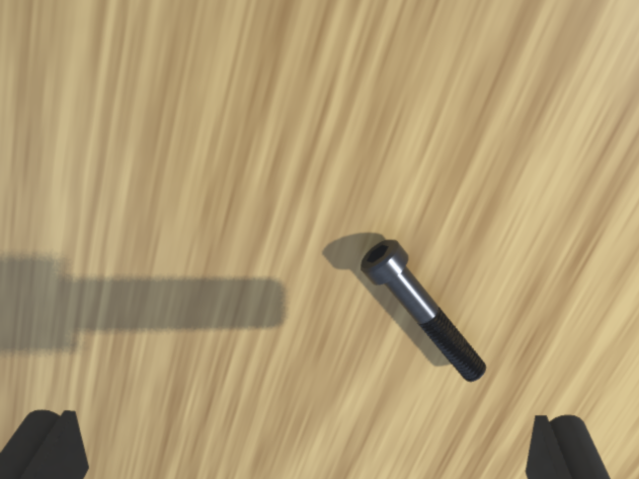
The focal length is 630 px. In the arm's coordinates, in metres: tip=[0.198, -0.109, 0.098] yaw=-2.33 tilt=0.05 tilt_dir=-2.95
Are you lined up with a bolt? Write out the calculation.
Bolt: at (420, 306)
Where the gripper would land: (313, 298)
Gap right in the image ≈ 0.029 m
Gap up in the image ≈ 0.003 m
Image right, in the arm's axes = (cos(yaw), sin(yaw)) = (cos(-2.33), sin(-2.33)) = (-0.688, -0.725)
Image up, in the arm's axes = (-sin(yaw), cos(yaw)) = (0.725, -0.688)
Move = gap right × image right + gap up × image up = 0.029 × (-0.688, -0.725) + 0.003 × (0.725, -0.688) = (-0.018, -0.023) m
Target = tip + move = (0.198, -0.109) + (-0.018, -0.023) = (0.180, -0.132) m
Distance to move = √((-0.018)² + (-0.023)²) = 0.029 m
Lined up (within 0.02 m)? 0.029 ≥ 0.02, so no
